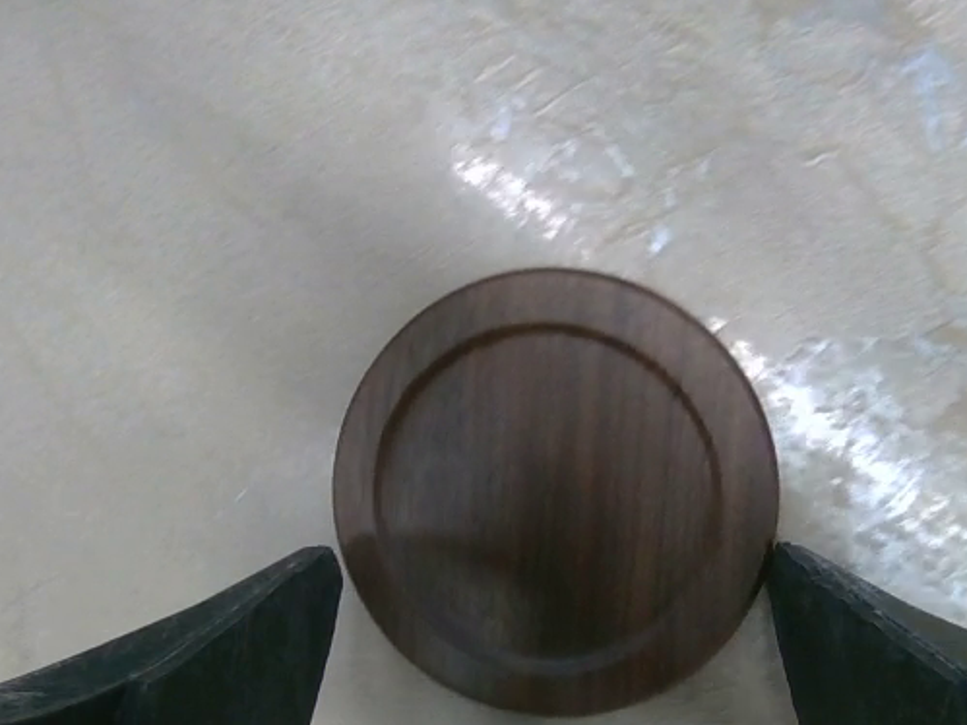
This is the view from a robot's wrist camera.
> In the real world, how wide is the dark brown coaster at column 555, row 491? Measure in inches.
Roughly 3.5 inches
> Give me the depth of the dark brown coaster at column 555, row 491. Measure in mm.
Roughly 152 millimetres
